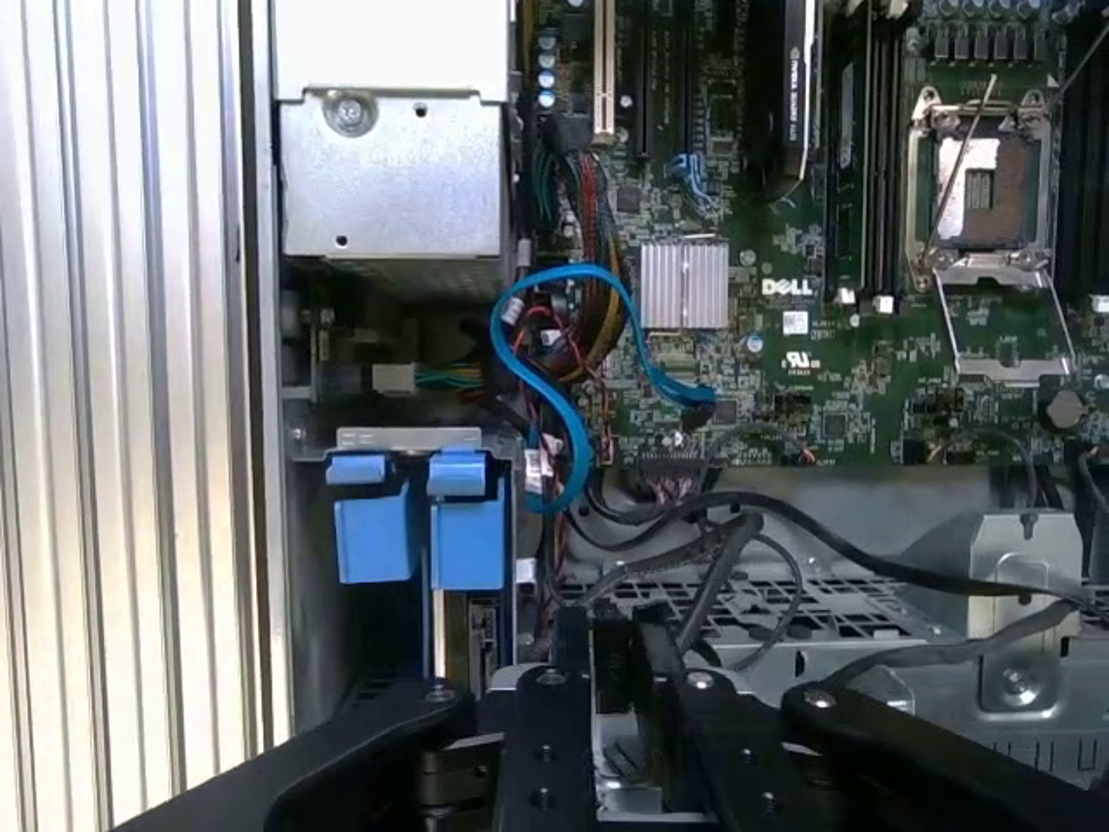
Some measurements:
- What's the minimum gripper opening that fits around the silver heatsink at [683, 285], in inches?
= 1.7
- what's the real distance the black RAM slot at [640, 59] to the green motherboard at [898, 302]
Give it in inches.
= 6.9
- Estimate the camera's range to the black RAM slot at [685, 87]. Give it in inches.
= 13.3
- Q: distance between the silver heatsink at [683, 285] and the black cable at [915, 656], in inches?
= 7.6
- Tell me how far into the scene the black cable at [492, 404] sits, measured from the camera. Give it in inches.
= 12.0
